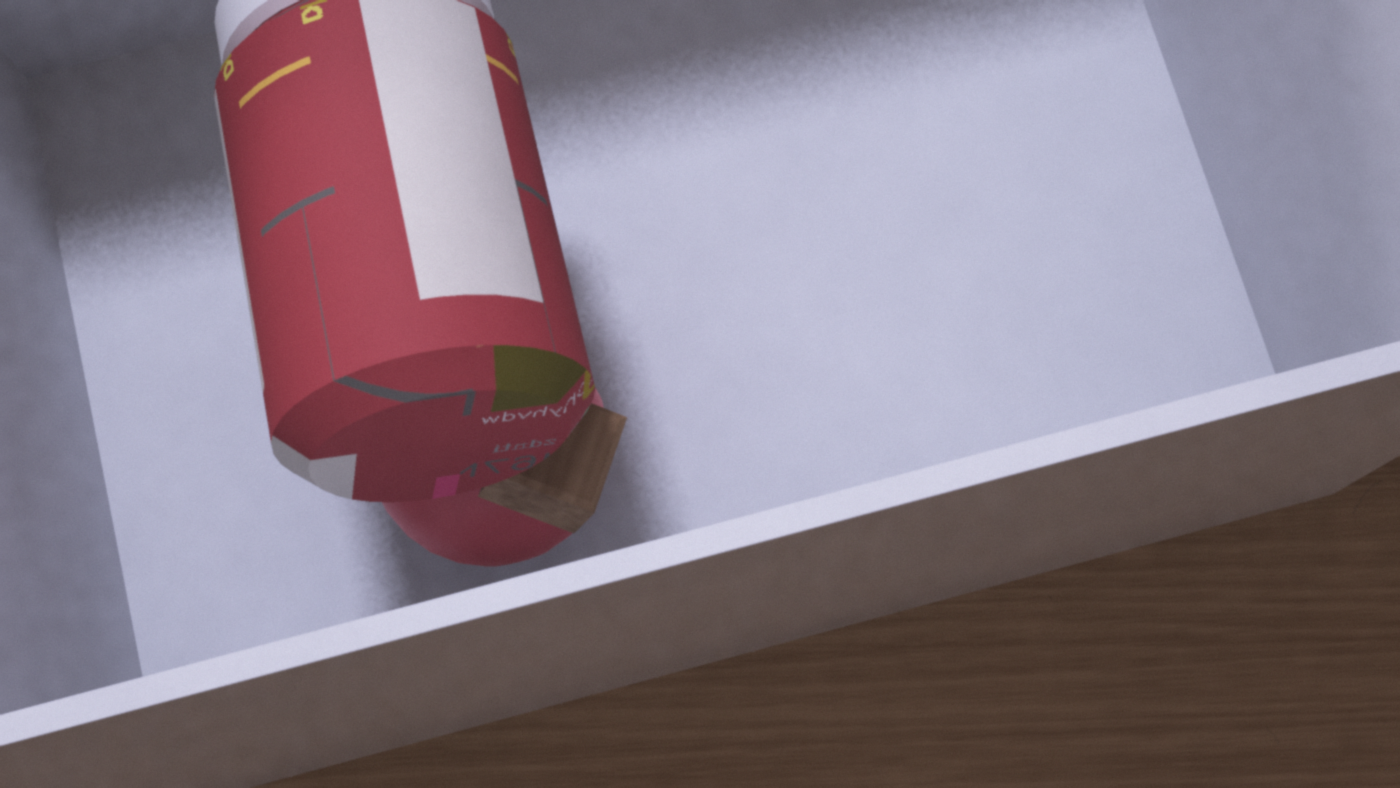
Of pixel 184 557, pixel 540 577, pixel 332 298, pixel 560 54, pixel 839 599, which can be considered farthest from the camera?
pixel 560 54

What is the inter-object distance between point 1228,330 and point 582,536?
6.74 inches

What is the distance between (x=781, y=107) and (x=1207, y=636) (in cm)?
17.2

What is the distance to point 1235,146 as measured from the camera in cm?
44.9

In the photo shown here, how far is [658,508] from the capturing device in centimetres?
45.7

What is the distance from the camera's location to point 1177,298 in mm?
468

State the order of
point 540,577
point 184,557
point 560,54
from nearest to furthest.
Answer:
point 540,577
point 184,557
point 560,54

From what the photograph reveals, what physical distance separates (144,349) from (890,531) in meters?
0.236

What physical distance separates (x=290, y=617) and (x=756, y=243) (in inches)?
5.90

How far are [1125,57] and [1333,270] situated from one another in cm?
10.0

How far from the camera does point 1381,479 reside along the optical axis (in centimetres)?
45.9

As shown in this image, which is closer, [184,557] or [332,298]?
[332,298]

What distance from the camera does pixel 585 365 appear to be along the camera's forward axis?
347mm

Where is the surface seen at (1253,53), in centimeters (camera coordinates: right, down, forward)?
(12.7, -7.8, 42.3)

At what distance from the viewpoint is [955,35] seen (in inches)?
19.13

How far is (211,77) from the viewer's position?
48.6 cm

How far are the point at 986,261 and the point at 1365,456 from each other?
113 millimetres

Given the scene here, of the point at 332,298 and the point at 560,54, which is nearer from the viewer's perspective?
the point at 332,298

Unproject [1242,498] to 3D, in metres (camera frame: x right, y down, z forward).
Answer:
(0.122, 0.023, 0.412)

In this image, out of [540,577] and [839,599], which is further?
[839,599]

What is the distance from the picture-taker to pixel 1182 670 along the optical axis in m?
0.448

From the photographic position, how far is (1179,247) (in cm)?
47.1

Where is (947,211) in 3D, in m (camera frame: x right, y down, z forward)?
(0.064, -0.047, 0.474)
